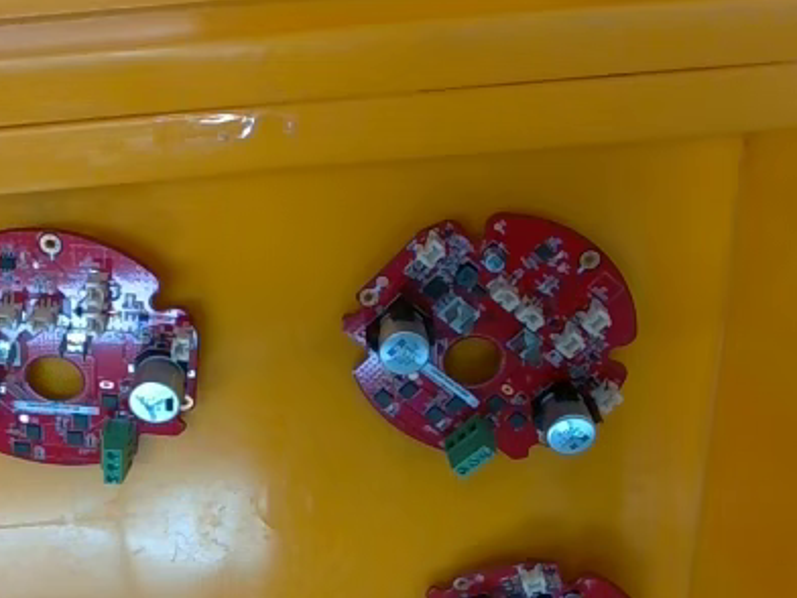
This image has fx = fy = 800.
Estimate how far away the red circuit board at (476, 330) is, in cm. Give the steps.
True span ~ 8.7 cm
Endpoints: (351, 313), (615, 349)
Apparent span = sqrt((615 - 351)**2 + (349 - 313)**2) = 266 px
Depth = focal length * true span / apparent span = 800 * 8.7 / 266 = 26.2 cm
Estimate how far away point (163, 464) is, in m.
0.282
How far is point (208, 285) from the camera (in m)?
0.258
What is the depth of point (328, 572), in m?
0.302
